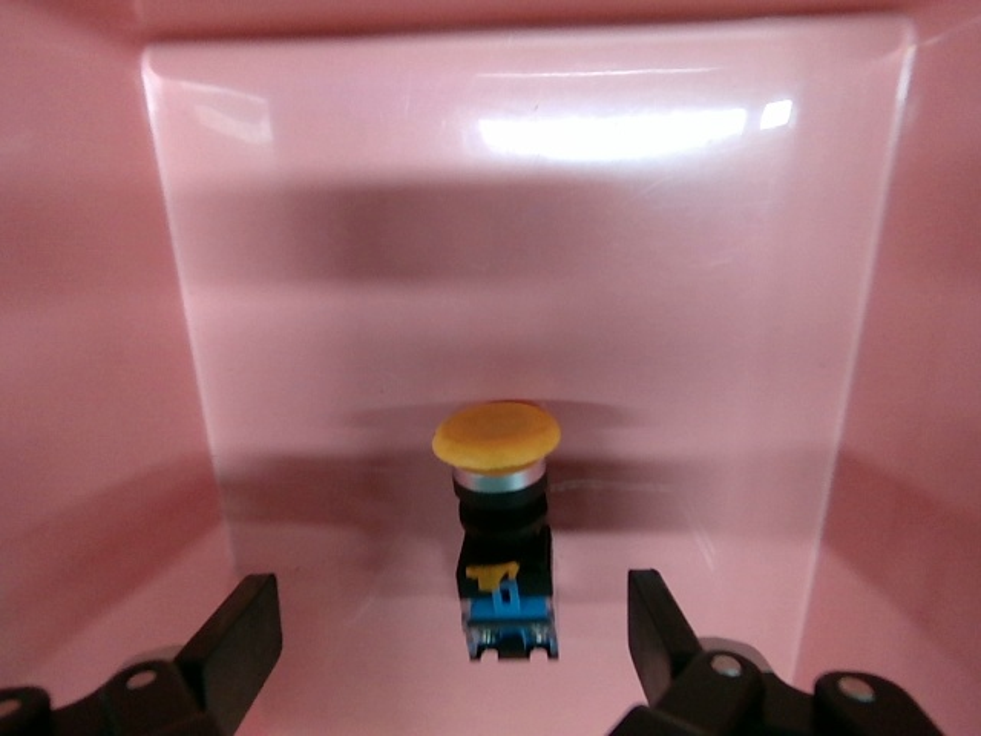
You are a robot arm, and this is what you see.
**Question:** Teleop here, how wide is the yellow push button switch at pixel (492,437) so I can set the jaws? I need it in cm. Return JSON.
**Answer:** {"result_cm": 3.9}

